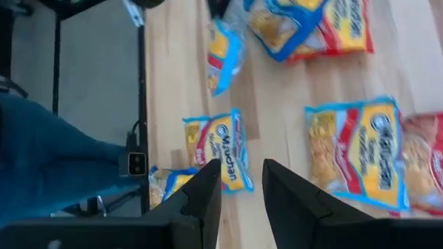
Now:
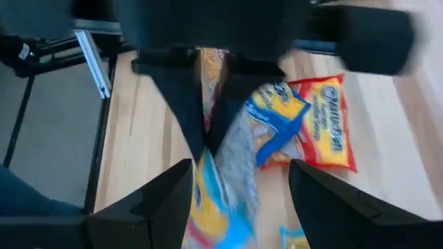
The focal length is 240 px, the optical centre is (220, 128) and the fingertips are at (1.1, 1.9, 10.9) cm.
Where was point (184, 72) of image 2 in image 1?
out of view
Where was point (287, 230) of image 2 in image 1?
[311, 108]
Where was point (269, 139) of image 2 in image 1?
[293, 34]
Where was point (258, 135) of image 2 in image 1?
[284, 31]
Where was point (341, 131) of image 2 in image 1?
[360, 19]
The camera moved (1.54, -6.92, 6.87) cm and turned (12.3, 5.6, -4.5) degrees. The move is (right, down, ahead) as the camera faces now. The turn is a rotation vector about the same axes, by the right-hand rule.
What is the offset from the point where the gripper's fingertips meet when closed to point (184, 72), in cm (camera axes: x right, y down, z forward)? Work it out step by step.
Match in image 1: out of view, so can't triangulate
Depth by eye ≈ 11.3 cm
Right of the camera = (x − centre x) × depth / focal length = (184 − 220) × 11.3 / 240 = -1.7 cm
Down from the camera = (y − centre y) × depth / focal length = (72 − 128) × 11.3 / 240 = -2.6 cm
From the fingertips = (right, down, depth) − fingertips = (-1.7, -2.6, 11.3) − (1.1, 1.9, 10.9) = (-2.8, -4.5, 0.4) cm
Is that point where the fingertips would close? no
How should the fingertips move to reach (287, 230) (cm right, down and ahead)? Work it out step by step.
Match in image 1: (311, 108)
Lens distortion: small
Without the rotation = (311, 108) rotated by (-12.3, -5.6, 4.5) degrees = (285, 166)
Parallax in y = 166 − 230 = -64 px
Pixels from centre = 166 − 128 = 38 px
Depth = (focal length × move down − pixels from centre × move ahead) / parallax = (240 × (-6.92) − 38 × 6.87) / (-64) = (-1660.8 − 261.06) / (-64) = -1921.86 / (-64) = 30.0 cm
Right of the camera ≈ 8.4 cm
Down from the camera ≈ 12.9 cm
From the fingertips = (right, down, depth) − fingertips = (8.4, 12.9, 30.0) − (1.1, 1.9, 10.9) = (7.3, 11.0, 19.1) cm
Is that point where the fingertips would close? no
